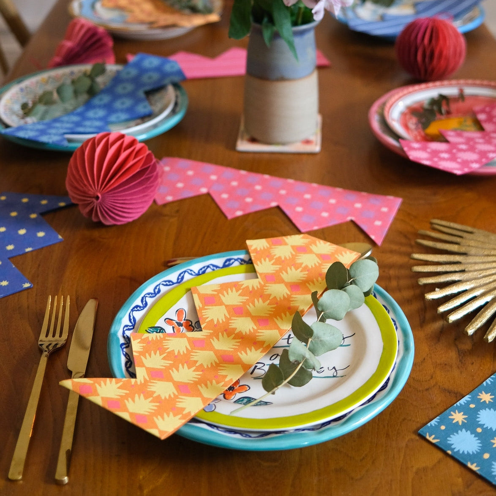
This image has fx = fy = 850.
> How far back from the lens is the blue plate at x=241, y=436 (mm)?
Approximately 653 millimeters.
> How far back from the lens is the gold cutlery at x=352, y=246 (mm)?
Approximately 855 millimeters.
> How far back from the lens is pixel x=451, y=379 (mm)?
Approximately 736 millimeters.
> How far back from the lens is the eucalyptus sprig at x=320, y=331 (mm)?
Approximately 700 millimeters.
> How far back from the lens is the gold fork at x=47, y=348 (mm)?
Approximately 767 millimeters.
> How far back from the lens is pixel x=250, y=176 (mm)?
Approximately 1036 millimeters.
